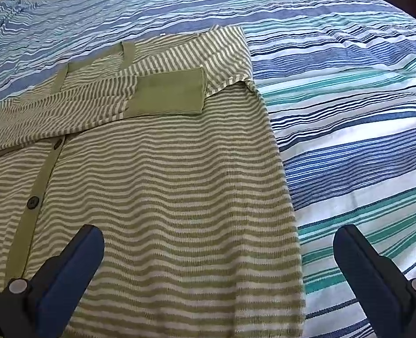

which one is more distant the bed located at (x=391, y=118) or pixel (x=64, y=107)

Pixel (x=64, y=107).

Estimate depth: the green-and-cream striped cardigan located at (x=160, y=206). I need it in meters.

I'd say 0.202 m.

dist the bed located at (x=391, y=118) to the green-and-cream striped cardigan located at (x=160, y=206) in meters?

Roughly 0.234 m in a straight line.

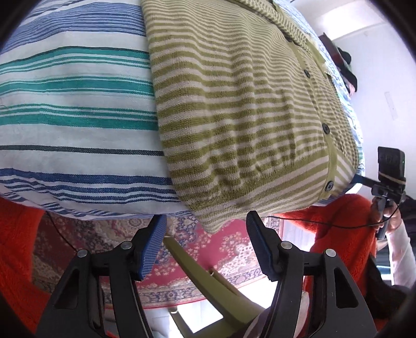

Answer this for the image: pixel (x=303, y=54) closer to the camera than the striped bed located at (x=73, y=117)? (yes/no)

No

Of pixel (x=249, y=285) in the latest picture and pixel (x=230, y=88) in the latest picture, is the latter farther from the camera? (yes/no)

No

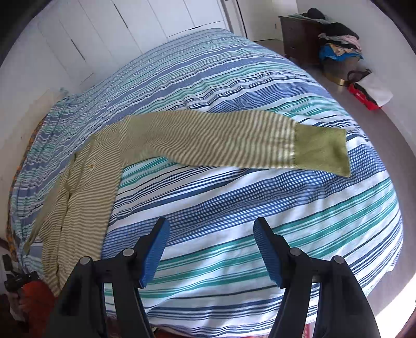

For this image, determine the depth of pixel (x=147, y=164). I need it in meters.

About 0.294 m from the camera.

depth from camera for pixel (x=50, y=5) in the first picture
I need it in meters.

Pixel (x=50, y=5) in the first picture sits about 1.186 m away.

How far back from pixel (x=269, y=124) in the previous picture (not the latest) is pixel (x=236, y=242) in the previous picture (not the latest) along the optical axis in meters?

Pixel (x=236, y=242) in the previous picture (not the latest) is farther by 0.523 m.

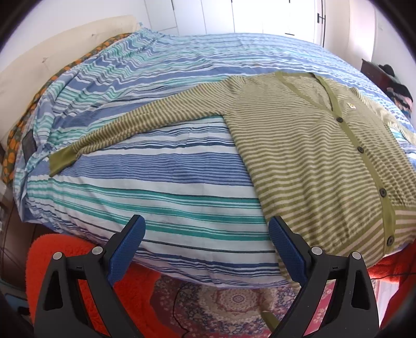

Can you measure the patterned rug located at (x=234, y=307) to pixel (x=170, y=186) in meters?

Looks like 0.500 m.

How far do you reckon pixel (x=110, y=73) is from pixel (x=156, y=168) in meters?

About 0.599 m.

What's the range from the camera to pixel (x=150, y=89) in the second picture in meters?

Close to 0.068 m.

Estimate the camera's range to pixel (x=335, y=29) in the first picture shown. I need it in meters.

Maybe 0.398 m.

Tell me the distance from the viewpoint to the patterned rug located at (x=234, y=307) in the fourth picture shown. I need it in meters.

Around 0.387 m.

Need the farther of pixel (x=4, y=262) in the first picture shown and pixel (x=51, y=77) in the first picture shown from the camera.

My answer is pixel (x=51, y=77) in the first picture shown.

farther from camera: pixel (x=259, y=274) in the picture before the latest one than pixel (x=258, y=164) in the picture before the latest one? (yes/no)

No

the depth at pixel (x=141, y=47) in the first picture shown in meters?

Maybe 0.433 m.

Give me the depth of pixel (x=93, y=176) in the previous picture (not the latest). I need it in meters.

0.330 m.

